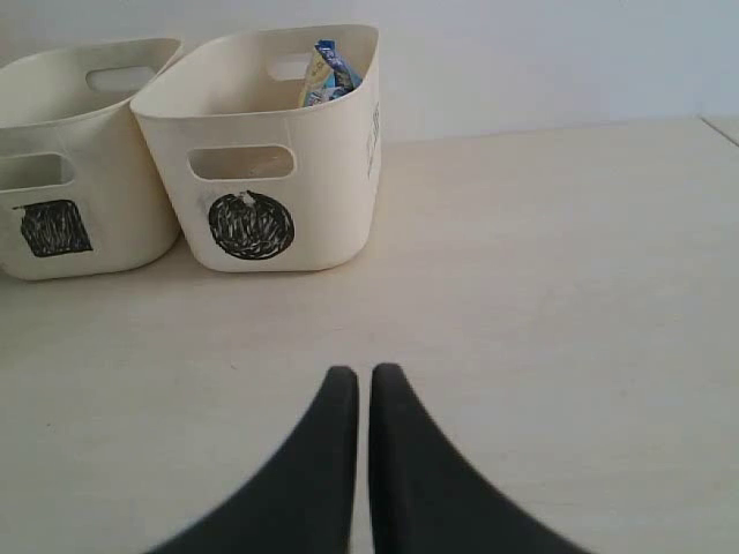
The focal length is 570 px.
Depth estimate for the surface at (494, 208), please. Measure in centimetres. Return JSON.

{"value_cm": 53.6}

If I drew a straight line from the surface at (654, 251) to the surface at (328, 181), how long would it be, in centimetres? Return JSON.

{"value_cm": 26.3}

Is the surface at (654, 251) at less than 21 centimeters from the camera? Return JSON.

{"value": false}

